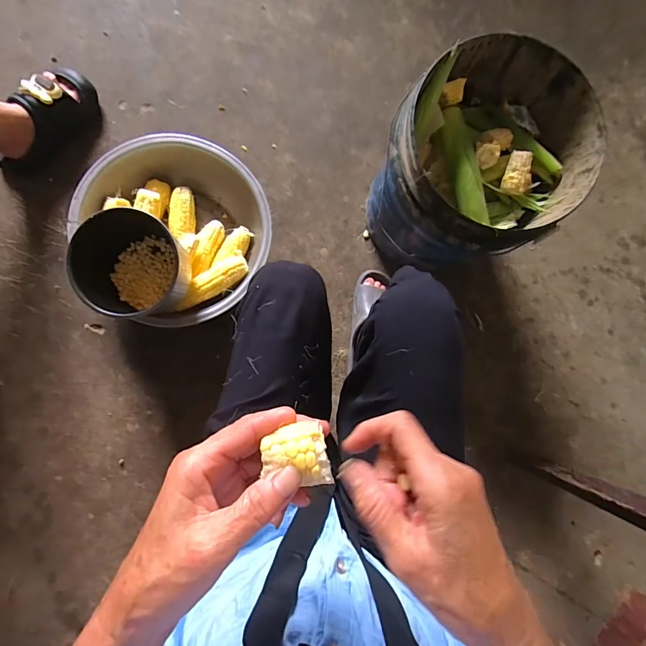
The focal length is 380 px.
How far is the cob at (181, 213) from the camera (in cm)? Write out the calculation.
Endpoints: (180, 186), (180, 240)
Physical size ≈ 11.0 cm
Size in the image = 240 − 186 = 54 px
Distance from the camera = focal length × physical size ÷ size in the image = 380 × 11.0 ÷ 54 = 77.4 cm
